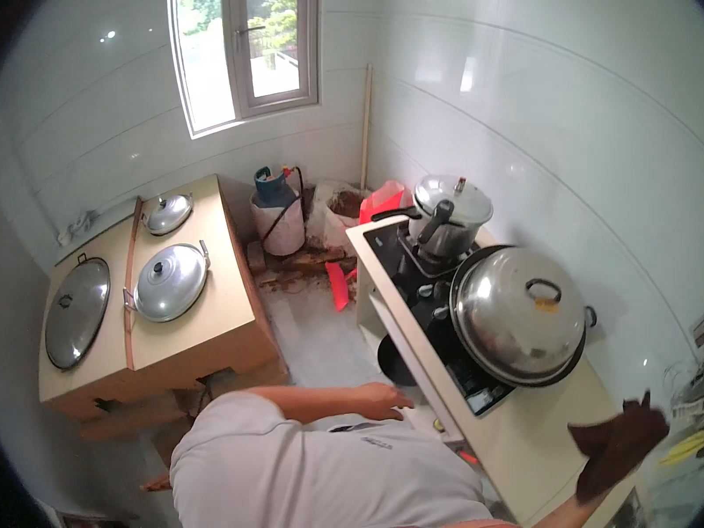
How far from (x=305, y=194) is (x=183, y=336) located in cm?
140.0

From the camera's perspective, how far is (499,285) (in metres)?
0.579

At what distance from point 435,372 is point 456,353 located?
8.8 centimetres

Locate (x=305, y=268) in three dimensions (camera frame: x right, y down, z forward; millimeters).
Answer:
(-330, 34, 1890)

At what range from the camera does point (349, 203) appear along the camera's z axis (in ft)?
5.896

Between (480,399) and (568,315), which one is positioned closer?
(568,315)

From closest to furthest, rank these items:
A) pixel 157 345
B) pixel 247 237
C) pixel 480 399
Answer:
pixel 480 399 < pixel 157 345 < pixel 247 237

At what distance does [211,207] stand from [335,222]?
0.792 meters

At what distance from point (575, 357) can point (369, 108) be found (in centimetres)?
181.4

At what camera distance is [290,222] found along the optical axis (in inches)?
66.04

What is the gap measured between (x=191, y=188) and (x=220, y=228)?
59.2 cm

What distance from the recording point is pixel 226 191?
169.8 cm

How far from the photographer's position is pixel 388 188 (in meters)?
1.504

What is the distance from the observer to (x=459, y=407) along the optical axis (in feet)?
2.020

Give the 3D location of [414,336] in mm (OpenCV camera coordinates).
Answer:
(185, 217, 779)

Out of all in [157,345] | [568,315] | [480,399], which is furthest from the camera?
[157,345]

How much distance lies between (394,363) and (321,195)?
1.158 metres

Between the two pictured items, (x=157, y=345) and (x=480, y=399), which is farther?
(x=157, y=345)

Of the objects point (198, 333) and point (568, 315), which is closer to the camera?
point (568, 315)

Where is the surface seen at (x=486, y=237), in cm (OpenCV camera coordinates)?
(51.4, -9.9, 94.7)

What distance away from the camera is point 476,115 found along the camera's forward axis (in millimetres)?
865

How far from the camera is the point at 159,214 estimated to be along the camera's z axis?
49.05 inches

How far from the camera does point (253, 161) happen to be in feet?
5.552
